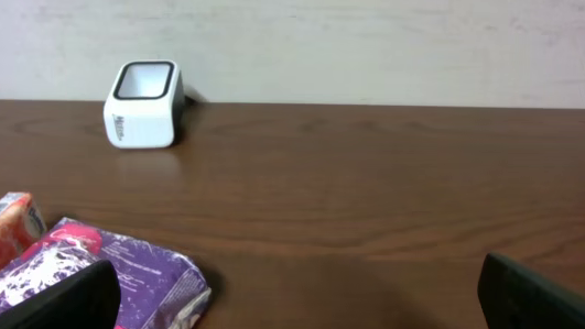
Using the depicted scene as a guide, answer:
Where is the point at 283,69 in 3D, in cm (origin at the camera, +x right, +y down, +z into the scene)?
(-1.4, -15.3, 57.8)

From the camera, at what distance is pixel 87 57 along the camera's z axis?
0.579 metres

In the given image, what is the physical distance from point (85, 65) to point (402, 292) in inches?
23.18

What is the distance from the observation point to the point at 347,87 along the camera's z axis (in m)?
0.590

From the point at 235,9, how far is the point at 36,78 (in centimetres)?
36.6

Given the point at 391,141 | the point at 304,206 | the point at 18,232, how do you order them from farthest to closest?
the point at 391,141 > the point at 304,206 > the point at 18,232

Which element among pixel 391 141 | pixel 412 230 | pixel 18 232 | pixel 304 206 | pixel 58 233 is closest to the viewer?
pixel 58 233

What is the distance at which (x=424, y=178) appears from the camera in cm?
41.7

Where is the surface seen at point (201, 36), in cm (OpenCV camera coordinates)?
(-14.2, -19.9, 55.5)

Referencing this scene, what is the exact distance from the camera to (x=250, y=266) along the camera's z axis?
307mm

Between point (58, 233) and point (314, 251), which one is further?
point (314, 251)

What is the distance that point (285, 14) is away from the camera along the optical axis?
533mm

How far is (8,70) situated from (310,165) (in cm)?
54.8

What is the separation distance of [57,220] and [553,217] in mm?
501

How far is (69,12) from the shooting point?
0.543 m

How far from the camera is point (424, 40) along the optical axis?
0.545 m

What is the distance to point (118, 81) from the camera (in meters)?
0.479

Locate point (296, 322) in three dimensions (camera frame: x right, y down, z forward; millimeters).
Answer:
(3, 116, 262)

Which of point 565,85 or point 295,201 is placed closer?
point 295,201

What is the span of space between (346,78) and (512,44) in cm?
25.8

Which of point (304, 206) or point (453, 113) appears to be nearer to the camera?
point (304, 206)

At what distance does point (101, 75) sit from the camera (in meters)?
0.594

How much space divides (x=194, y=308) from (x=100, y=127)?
0.392 m
